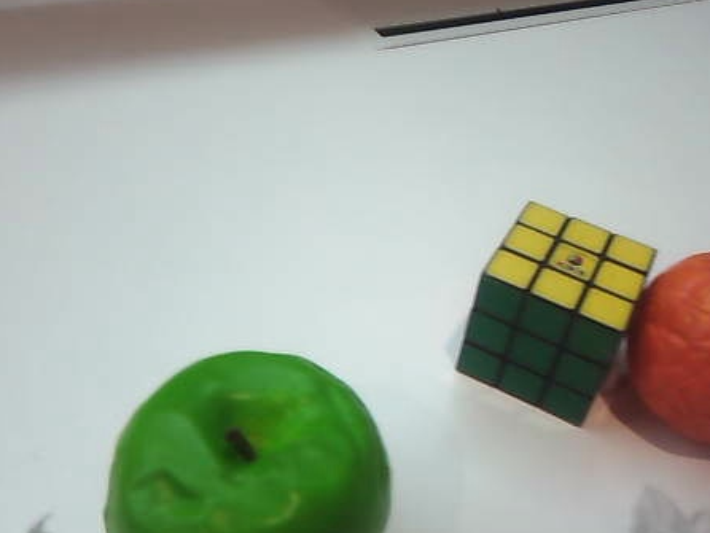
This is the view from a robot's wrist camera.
(1) Where in the image can you see a cube?
Solution: (557, 311)
(2) Give the pixel coordinates of an apple.
Solution: (247, 498)
